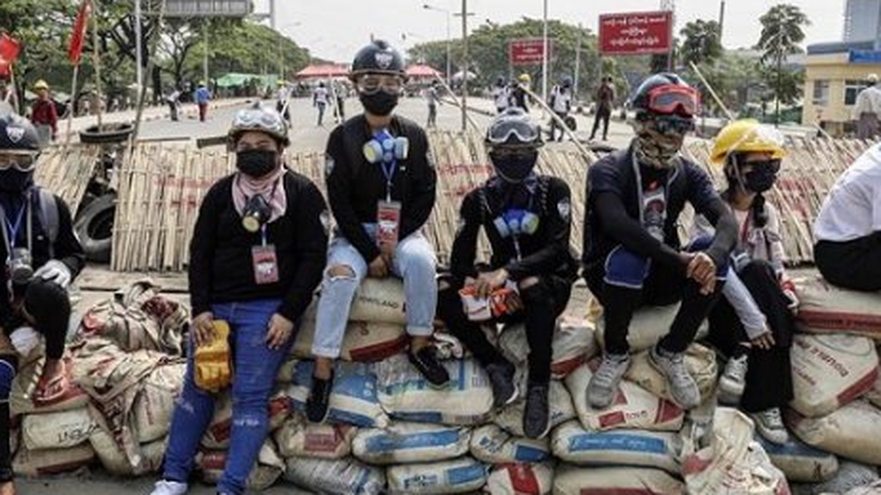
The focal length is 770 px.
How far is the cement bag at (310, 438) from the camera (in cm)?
360.7
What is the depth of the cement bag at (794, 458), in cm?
348.6
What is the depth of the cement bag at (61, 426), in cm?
366.4
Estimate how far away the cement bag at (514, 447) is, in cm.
357.8
